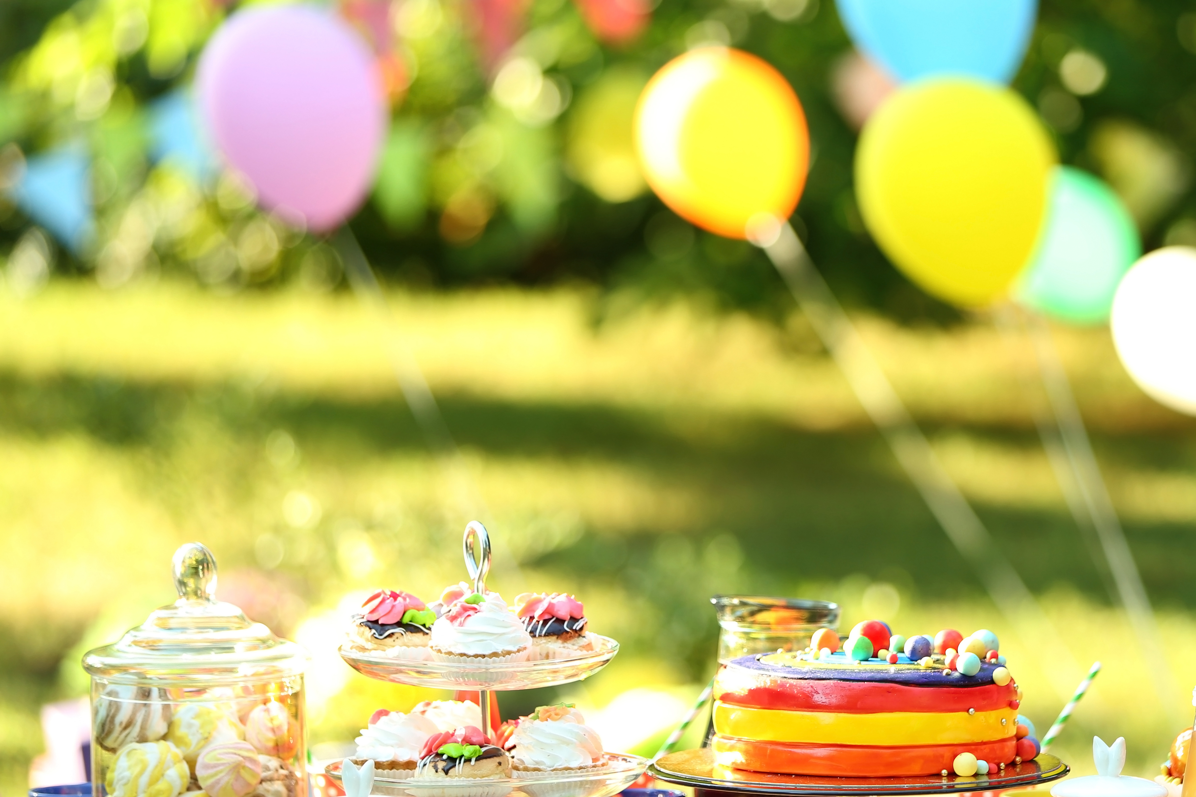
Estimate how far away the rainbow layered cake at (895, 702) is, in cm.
354.8
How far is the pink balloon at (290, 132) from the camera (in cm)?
559.1
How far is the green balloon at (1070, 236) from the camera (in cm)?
637.3
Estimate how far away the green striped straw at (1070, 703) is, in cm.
369.2
